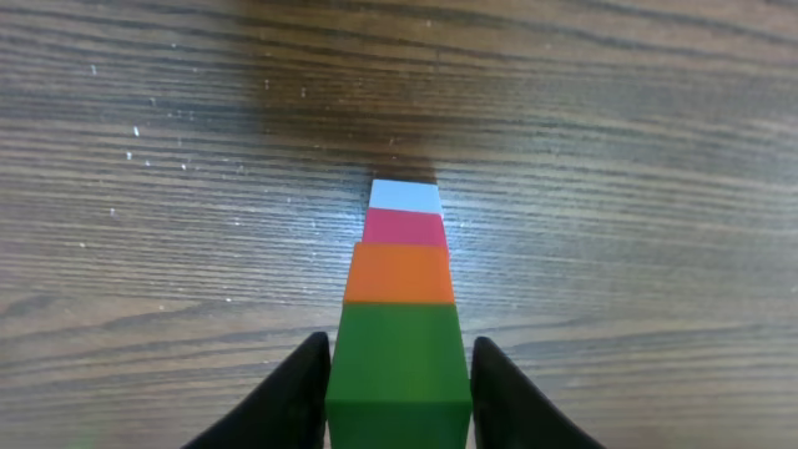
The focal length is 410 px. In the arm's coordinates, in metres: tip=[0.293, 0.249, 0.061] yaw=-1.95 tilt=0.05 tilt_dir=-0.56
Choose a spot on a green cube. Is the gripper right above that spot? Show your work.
Green cube: at (399, 349)
Where the gripper would land: (398, 354)
Error right in the picture ≈ 0.000 m
Error up in the picture ≈ 0.013 m
Picture right, in the arm's axes = (cos(yaw), sin(yaw)) = (cos(-1.95), sin(-1.95)) = (-0.370, -0.929)
Picture up, in the arm's axes = (-sin(yaw), cos(yaw)) = (0.929, -0.370)
Move = error right × picture right + error up × picture up = 0.000 × (-0.370, -0.929) + 0.013 × (0.929, -0.370) = (0.012, -0.005) m
Goal = tip + move = (0.293, 0.249) + (0.012, -0.005) = (0.305, 0.244) m
Length of the move = √(0.012² + (-0.005)²) = 0.013 m
Lined up (within 0.02 m)? 0.013 < 0.02, so yes
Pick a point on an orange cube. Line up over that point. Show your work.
Orange cube: at (399, 275)
Where the gripper would land: (398, 354)
Error right in the picture ≈ 0.000 m
Error up in the picture ≈ 0.017 m
Picture right, in the arm's axes = (cos(yaw), sin(yaw)) = (cos(-1.95), sin(-1.95)) = (-0.370, -0.929)
Picture up, in the arm's axes = (-sin(yaw), cos(yaw)) = (0.929, -0.370)
Move = error right × picture right + error up × picture up = 0.000 × (-0.370, -0.929) + 0.017 × (0.929, -0.370) = (0.016, -0.006) m
Goal = tip + move = (0.293, 0.249) + (0.016, -0.006) = (0.309, 0.243) m
Length of the move = √(0.016² + (-0.006)²) = 0.017 m
Lined up before the move (within 0.02 m)? 0.017 < 0.02, so yes
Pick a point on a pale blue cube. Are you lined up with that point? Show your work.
Pale blue cube: at (405, 197)
Where the gripper would land: (398, 354)
Error right in the picture ≈ 0.002 m
Error up in the picture ≈ 0.017 m
Picture right, in the arm's axes = (cos(yaw), sin(yaw)) = (cos(-1.95), sin(-1.95)) = (-0.370, -0.929)
Picture up, in the arm's axes = (-sin(yaw), cos(yaw)) = (0.929, -0.370)
Move = error right × picture right + error up × picture up = 0.002 × (-0.370, -0.929) + 0.017 × (0.929, -0.370) = (0.015, -0.008) m
Goal = tip + move = (0.293, 0.249) + (0.015, -0.008) = (0.308, 0.241) m
Length of the move = √(0.015² + (-0.008)²) = 0.017 m
Lined up (within 0.02 m)? 0.017 < 0.02, so yes
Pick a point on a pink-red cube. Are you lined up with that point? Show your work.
Pink-red cube: at (405, 230)
Where the gripper would land: (398, 354)
Error right in the picture ≈ 0.002 m
Error up in the picture ≈ 0.018 m
Picture right, in the arm's axes = (cos(yaw), sin(yaw)) = (cos(-1.95), sin(-1.95)) = (-0.370, -0.929)
Picture up, in the arm's axes = (-sin(yaw), cos(yaw)) = (0.929, -0.370)
Move = error right × picture right + error up × picture up = 0.002 × (-0.370, -0.929) + 0.018 × (0.929, -0.370) = (0.016, -0.009) m
Goal = tip + move = (0.293, 0.249) + (0.016, -0.009) = (0.309, 0.240) m
Length of the move = √(0.016² + (-0.009)²) = 0.018 m
Lined up (within 0.02 m)? 0.018 < 0.02, so yes
